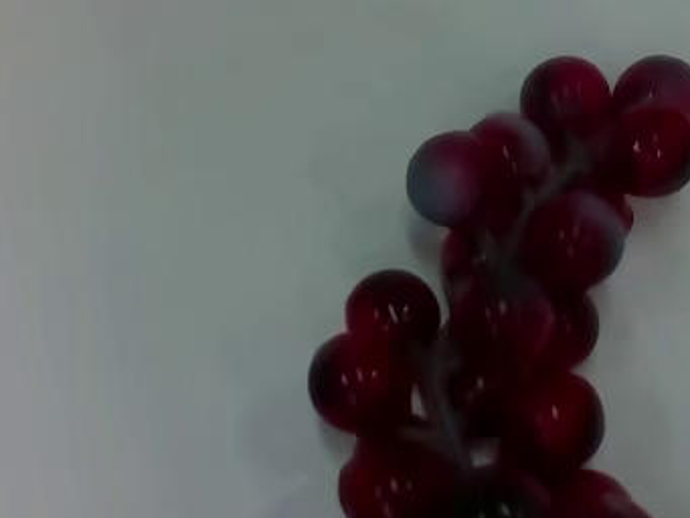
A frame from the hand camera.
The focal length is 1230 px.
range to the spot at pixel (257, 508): 22 cm.
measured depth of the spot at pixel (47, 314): 23 cm.
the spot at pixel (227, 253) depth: 23 cm.
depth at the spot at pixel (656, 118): 21 cm.
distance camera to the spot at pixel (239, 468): 22 cm.
